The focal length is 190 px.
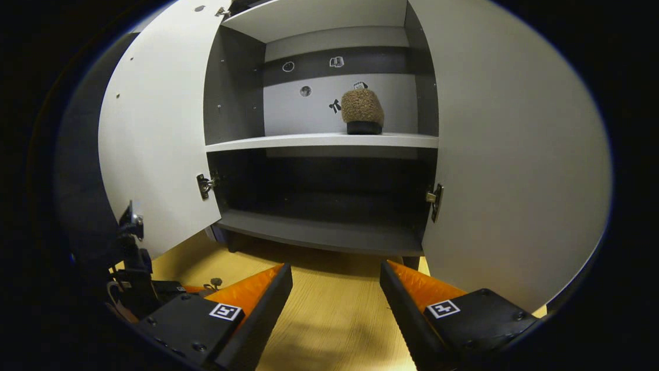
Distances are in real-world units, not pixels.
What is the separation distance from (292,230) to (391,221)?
226 mm

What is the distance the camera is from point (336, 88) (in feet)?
1.608

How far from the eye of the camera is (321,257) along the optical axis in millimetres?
453

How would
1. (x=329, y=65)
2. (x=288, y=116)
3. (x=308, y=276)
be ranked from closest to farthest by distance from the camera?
(x=308, y=276)
(x=329, y=65)
(x=288, y=116)

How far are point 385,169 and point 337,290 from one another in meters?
0.383

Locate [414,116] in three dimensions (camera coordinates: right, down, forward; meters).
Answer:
(0.240, -0.220, 0.458)

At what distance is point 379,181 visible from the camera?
1.767 ft

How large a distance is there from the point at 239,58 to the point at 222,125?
0.266m

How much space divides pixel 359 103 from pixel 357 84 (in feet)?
0.912

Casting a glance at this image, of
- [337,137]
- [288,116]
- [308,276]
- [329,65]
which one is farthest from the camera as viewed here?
[288,116]

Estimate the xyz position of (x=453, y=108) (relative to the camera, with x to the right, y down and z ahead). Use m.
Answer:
(0.148, -0.105, 0.170)

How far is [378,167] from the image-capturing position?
522 millimetres

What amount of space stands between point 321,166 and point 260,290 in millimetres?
500

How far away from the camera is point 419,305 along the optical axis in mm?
72

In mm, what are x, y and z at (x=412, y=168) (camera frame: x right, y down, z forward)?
(237, -55, 494)

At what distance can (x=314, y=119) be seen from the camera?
54.3 cm

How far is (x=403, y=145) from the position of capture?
0.832 ft

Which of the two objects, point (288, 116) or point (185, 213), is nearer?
point (185, 213)

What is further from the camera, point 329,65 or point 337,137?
point 329,65

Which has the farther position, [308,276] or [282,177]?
[282,177]

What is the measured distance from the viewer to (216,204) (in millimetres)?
414

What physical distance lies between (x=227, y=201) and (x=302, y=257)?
0.893 ft

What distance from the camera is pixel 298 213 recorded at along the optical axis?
0.474 metres
